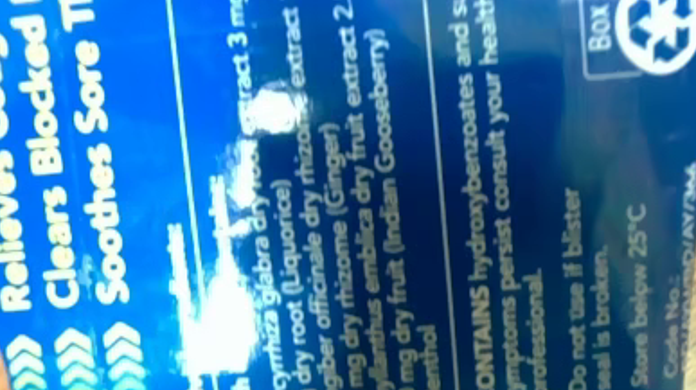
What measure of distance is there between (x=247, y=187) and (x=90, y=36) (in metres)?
0.02

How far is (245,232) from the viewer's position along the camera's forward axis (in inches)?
2.22

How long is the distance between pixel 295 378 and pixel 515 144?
31mm

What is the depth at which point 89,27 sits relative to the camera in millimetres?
56

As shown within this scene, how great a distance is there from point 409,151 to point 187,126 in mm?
21

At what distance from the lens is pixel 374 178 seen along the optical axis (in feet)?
0.18

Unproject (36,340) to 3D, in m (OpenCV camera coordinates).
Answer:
(-0.031, 0.015, 0.059)

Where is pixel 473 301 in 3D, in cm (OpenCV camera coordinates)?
(1.2, 1.0, 5.5)

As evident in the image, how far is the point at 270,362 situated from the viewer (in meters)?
0.06

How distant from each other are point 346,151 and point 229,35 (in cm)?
1.5

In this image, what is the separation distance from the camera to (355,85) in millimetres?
55

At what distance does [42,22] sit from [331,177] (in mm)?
30

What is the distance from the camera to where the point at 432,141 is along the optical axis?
0.05 metres

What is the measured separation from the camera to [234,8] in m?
0.06

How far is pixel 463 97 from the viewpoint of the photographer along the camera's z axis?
54 millimetres

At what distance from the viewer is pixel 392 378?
56 millimetres

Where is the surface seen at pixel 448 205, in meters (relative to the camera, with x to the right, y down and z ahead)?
(0.010, 0.001, 0.055)
